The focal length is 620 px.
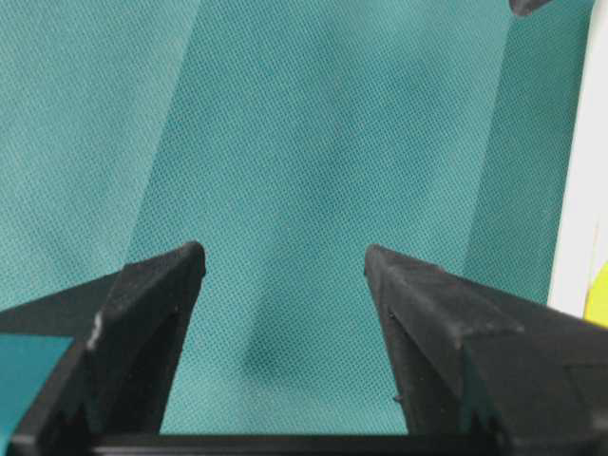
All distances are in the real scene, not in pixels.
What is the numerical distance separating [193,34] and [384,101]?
0.07 metres

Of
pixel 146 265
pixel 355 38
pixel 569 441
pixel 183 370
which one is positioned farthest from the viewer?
pixel 355 38

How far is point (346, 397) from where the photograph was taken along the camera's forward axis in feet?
0.71

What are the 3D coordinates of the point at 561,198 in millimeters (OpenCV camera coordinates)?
(102, -15, 241)

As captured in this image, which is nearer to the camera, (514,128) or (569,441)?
(569,441)

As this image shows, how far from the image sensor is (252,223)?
0.21 m

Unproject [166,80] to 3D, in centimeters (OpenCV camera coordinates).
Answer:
(-4.6, -5.4, 21.1)

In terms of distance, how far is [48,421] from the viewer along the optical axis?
7.7 centimetres

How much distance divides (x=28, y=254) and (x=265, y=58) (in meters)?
0.10

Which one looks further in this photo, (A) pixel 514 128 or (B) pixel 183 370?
(A) pixel 514 128

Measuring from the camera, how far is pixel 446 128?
0.764ft

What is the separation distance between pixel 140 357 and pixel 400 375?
55 millimetres

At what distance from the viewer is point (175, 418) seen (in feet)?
0.66

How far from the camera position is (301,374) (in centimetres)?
21.3

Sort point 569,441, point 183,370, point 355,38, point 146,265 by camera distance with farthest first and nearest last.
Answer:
point 355,38, point 183,370, point 146,265, point 569,441

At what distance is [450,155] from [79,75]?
0.14 metres

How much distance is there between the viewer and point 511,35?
242 mm

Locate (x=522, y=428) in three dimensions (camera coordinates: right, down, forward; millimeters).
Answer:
(28, 24, 79)

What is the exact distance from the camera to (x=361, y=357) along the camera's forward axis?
218 millimetres

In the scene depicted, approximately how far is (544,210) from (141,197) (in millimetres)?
151

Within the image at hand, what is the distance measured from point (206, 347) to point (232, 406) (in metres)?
0.02

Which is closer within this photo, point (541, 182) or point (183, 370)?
point (183, 370)

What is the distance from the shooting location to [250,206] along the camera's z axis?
214 mm
